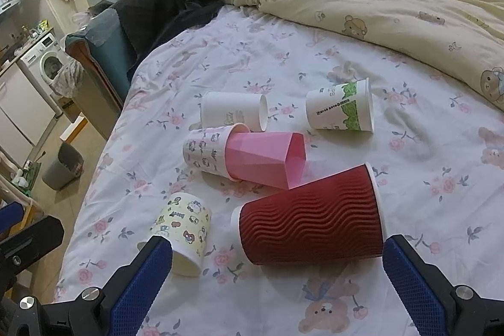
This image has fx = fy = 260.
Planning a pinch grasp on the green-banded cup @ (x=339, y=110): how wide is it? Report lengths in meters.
0.057 metres

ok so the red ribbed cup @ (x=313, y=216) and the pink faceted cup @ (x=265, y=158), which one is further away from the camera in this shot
The pink faceted cup

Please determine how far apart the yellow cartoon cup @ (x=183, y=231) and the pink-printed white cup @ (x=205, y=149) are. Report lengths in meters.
0.109 metres

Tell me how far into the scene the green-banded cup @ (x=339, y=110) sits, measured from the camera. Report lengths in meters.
0.313 metres

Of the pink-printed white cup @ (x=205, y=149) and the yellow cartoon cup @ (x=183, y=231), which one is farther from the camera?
The pink-printed white cup

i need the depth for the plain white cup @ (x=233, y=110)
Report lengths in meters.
0.347 metres

